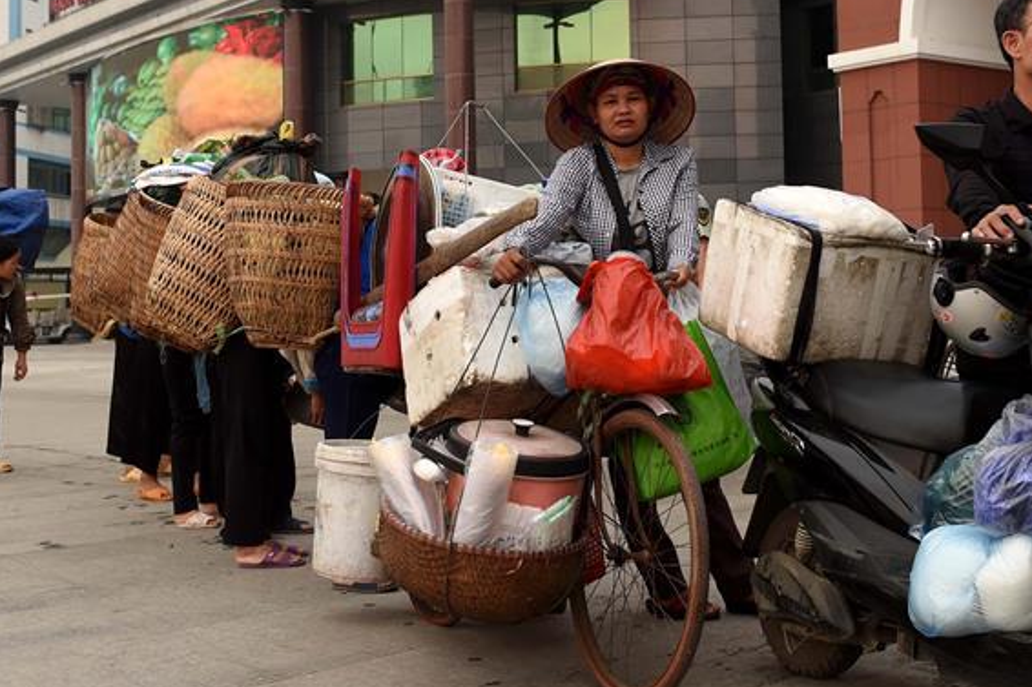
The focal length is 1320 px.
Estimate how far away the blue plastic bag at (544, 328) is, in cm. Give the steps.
Edge pixels: (564, 276), (545, 390)
Real size: about 34.8 cm
Size in pixels = sqrt((564 - 545)^2 + (390 - 276)^2) = 116 px
Distance from the camera = focal length * real size / size in pixels = 1320 * 34.8 / 116 = 396.0 cm
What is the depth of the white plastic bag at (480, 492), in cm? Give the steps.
Edge pixels: (498, 438), (470, 547)
Real size: about 30.1 cm
Size in pixels = sqrt((498 - 470)^2 + (547 - 438)^2) = 113 px
Distance from the camera = focal length * real size / size in pixels = 1320 * 30.1 / 113 = 351.6 cm
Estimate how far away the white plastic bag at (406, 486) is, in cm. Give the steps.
Edge pixels: (401, 434), (435, 538)
Real size: about 31.7 cm
Size in pixels = sqrt((435 - 401)^2 + (538 - 434)^2) = 109 px
Distance from the camera = focal length * real size / size in pixels = 1320 * 31.7 / 109 = 383.9 cm
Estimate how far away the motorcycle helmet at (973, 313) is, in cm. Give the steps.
Edge pixels: (933, 275), (1025, 345)
Real size: about 28.5 cm
Size in pixels = sqrt((1025 - 933)^2 + (345 - 275)^2) = 116 px
Distance from the camera = focal length * real size / size in pixels = 1320 * 28.5 / 116 = 324.3 cm
